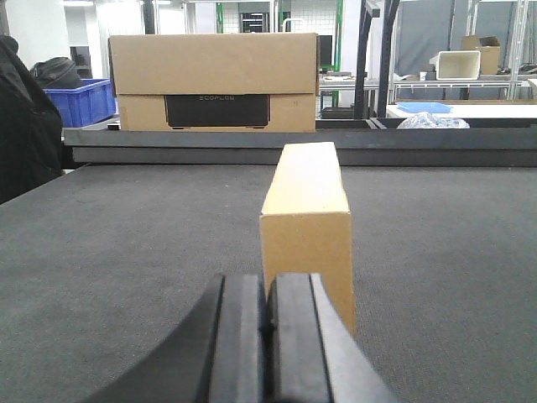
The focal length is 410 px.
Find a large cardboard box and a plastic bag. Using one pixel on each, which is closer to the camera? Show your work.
Large cardboard box: at (233, 81), depth ≈ 93.2 cm
Plastic bag: at (424, 119), depth ≈ 168.7 cm
Depths: 93.2 < 168.7
Closer to the camera: large cardboard box
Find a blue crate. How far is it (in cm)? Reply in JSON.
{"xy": [85, 105], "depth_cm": 163.6}
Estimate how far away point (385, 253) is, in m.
0.52
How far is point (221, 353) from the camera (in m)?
0.08
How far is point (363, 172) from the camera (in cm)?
88.3
